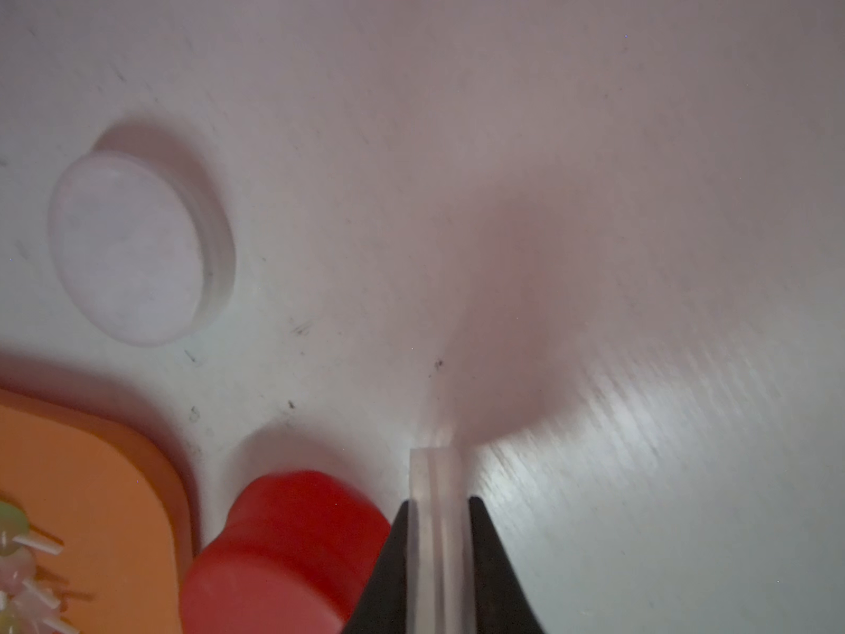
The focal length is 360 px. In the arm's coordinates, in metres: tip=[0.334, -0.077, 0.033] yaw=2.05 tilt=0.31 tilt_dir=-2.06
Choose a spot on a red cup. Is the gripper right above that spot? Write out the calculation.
Red cup: at (280, 575)
Going straight down, the gripper lands at: (446, 518)
Error right in the image ≈ -0.049 m
Error up in the image ≈ -0.023 m
Image right, in the arm's axes = (cos(yaw), sin(yaw)) = (cos(2.05), sin(2.05)) = (-0.461, 0.887)
Image up, in the arm's axes = (-sin(yaw), cos(yaw)) = (-0.887, -0.461)
Move = error right × image right + error up × image up = -0.049 × (-0.461, 0.887) + (-0.023) × (-0.887, -0.461) = (0.043, -0.033) m
Goal = tip + move = (0.334, -0.077) + (0.043, -0.033) = (0.377, -0.110) m
Distance to move = √(0.043² + (-0.033)²) = 0.054 m
Lined up (within 0.02 m)? 0.054 ≥ 0.02, so no
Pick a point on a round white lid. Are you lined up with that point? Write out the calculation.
Round white lid: at (125, 243)
Going straight down, the gripper lands at: (446, 518)
Error right in the image ≈ -0.103 m
Error up in the image ≈ 0.067 m
Image right, in the arm's axes = (cos(yaw), sin(yaw)) = (cos(2.05), sin(2.05)) = (-0.461, 0.887)
Image up, in the arm's axes = (-sin(yaw), cos(yaw)) = (-0.887, -0.461)
Move = error right × image right + error up × image up = -0.103 × (-0.461, 0.887) + 0.067 × (-0.887, -0.461) = (-0.012, -0.122) m
Goal = tip + move = (0.334, -0.077) + (-0.012, -0.122) = (0.322, -0.199) m
Distance to move = √((-0.012)² + (-0.122)²) = 0.123 m
Lined up (within 0.02 m)? 0.123 ≥ 0.02, so no
